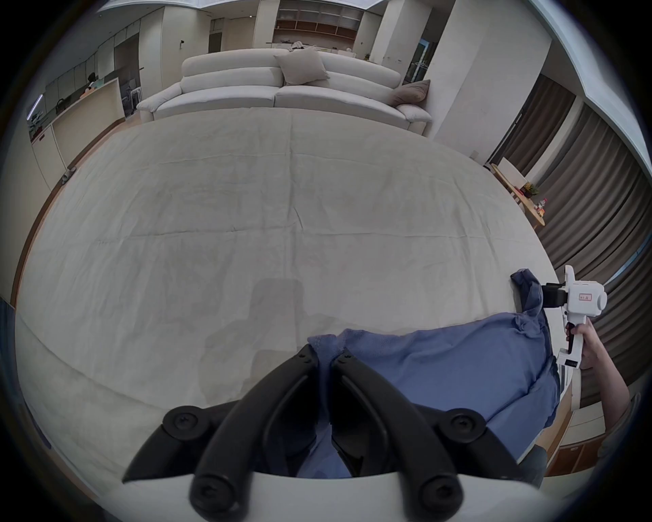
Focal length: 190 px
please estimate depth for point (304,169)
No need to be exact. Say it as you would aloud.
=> Thirteen inches.
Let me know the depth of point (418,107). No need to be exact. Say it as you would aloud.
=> Fifty inches.
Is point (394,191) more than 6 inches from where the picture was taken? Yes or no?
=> Yes.
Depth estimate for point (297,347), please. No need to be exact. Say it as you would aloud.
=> Seven inches.
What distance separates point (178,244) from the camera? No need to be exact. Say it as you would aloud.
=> Eight inches.
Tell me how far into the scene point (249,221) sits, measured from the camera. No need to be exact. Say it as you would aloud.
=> Nine inches.
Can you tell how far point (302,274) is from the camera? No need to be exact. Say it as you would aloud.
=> Nine inches.
